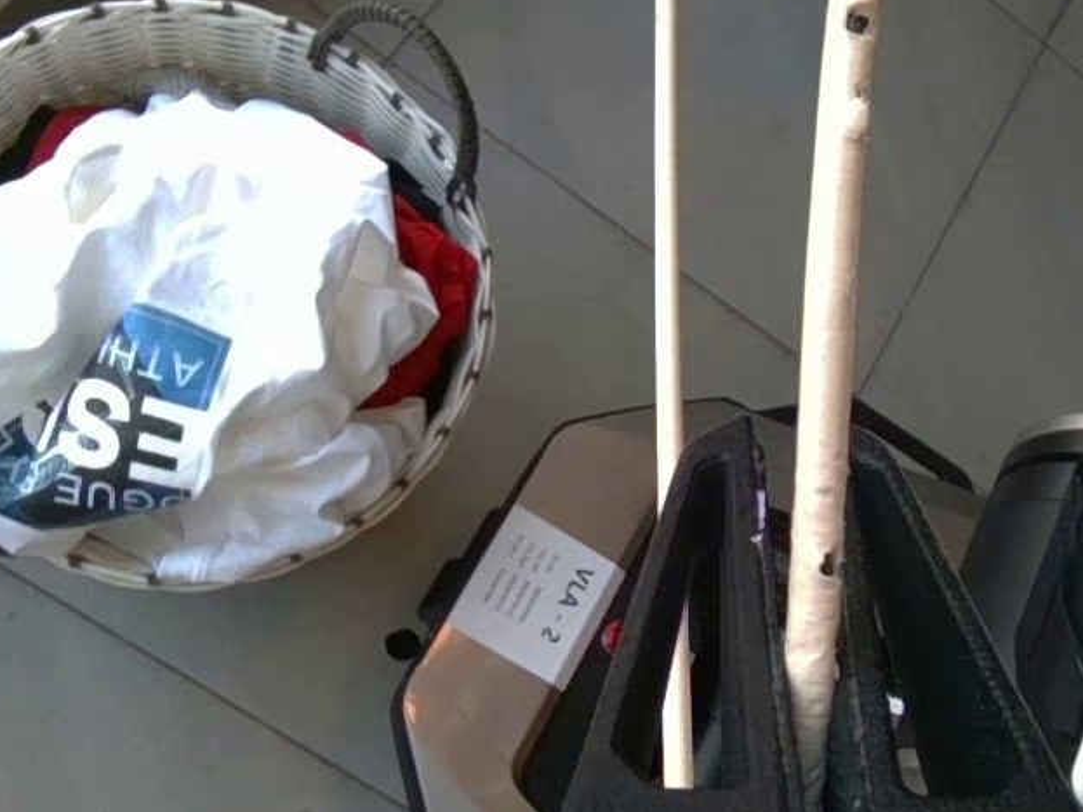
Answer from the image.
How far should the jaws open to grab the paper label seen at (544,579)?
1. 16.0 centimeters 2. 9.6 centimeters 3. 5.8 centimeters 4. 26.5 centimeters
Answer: 2. 9.6 centimeters
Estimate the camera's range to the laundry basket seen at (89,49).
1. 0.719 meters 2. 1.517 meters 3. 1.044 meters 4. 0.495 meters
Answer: 1. 0.719 meters
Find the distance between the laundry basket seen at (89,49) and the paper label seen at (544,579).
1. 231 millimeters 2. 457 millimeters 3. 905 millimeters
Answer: 2. 457 millimeters
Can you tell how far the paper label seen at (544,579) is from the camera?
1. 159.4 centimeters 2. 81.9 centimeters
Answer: 2. 81.9 centimeters
